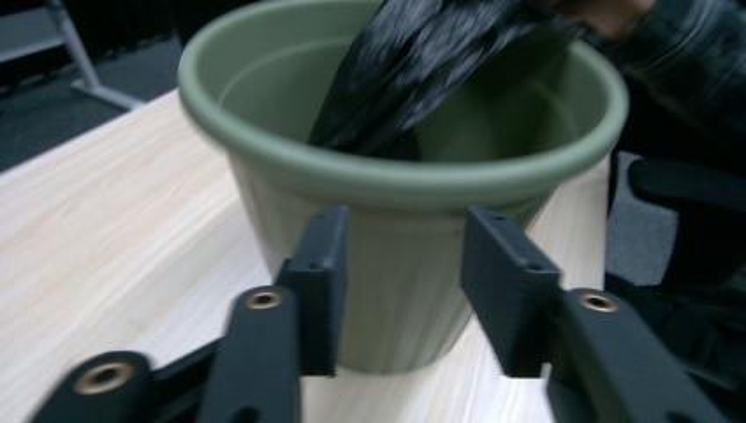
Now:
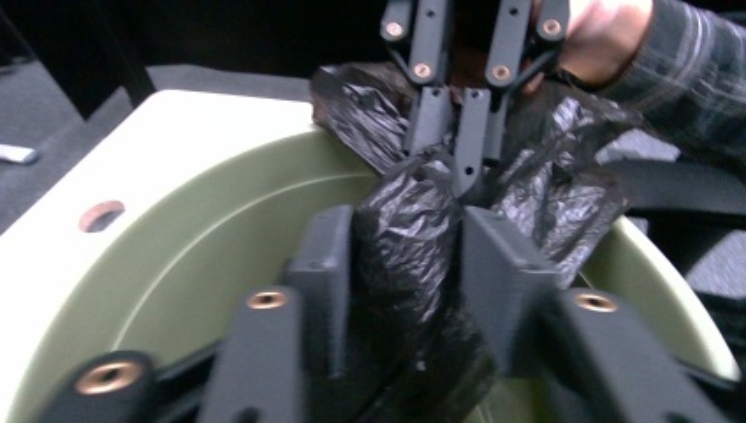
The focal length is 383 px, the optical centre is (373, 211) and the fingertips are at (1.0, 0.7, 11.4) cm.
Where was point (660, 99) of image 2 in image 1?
[672, 58]
